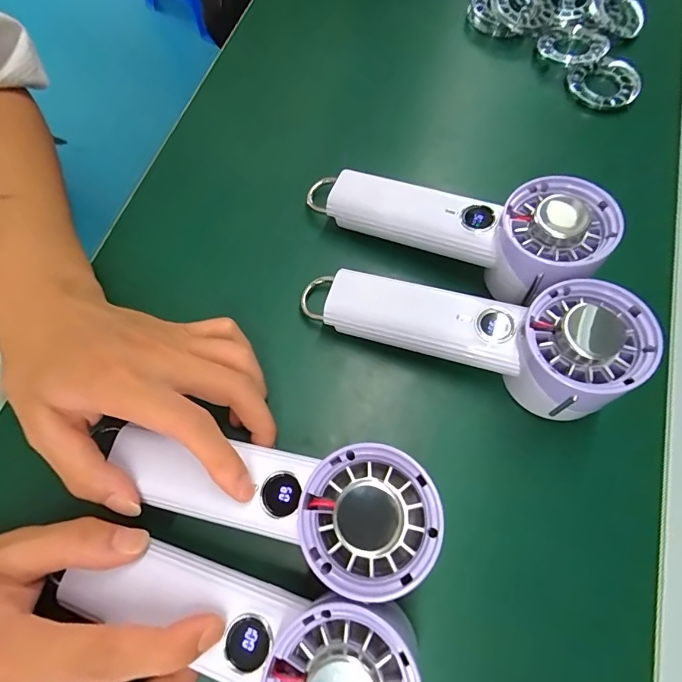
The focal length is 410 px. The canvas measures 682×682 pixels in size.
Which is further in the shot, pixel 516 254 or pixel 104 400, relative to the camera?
pixel 516 254

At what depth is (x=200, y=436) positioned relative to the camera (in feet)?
0.647

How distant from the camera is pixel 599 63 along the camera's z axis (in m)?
0.364

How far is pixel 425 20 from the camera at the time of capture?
0.435 metres

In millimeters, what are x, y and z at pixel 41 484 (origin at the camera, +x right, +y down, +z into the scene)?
(-178, 85, 246)

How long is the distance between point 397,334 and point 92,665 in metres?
0.206

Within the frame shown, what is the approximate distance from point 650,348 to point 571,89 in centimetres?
26.8

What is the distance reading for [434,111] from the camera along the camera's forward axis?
1.629 ft

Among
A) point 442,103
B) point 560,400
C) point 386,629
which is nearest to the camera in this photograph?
point 386,629

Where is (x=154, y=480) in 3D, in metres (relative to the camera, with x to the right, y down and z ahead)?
(-0.099, 0.074, 0.219)

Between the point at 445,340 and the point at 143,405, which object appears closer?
the point at 143,405

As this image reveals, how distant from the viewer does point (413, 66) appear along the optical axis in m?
0.480

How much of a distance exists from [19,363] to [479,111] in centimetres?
47.5

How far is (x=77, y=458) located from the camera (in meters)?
0.205

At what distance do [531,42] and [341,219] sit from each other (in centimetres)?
26.0

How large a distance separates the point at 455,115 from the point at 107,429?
476 millimetres

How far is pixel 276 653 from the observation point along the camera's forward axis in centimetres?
17.0

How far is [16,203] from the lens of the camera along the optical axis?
0.876ft

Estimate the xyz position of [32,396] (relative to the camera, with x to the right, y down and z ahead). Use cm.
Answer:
(-15.5, 2.8, 20.9)

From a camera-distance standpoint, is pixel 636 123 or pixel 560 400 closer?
pixel 560 400

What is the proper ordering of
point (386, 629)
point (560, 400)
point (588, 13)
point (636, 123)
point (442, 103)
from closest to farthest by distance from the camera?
point (386, 629) < point (560, 400) < point (636, 123) < point (588, 13) < point (442, 103)

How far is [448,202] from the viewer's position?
272 mm

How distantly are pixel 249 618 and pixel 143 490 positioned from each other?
84mm
